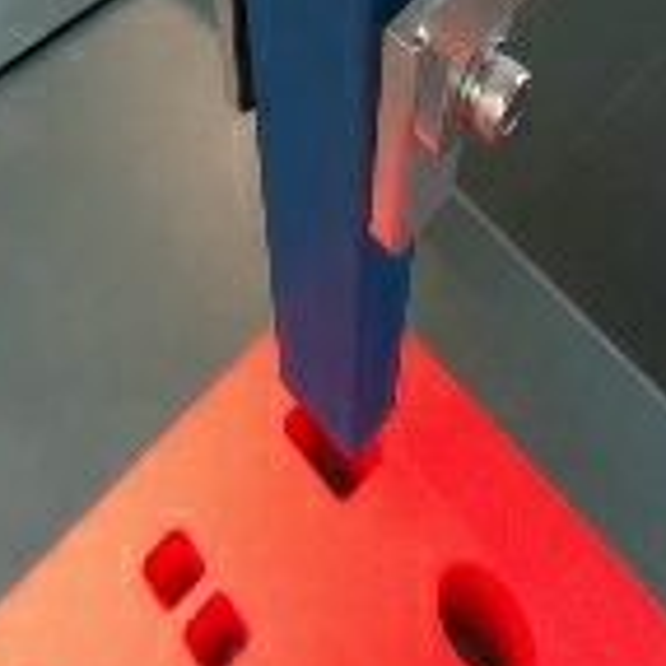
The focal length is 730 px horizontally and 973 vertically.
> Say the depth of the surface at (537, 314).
0.371 m.
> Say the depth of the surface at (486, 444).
0.288 m.
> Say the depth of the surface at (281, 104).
0.142 m.
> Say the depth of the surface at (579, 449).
0.341 m.
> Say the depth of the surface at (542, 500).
0.279 m.
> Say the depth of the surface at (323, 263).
0.166 m.
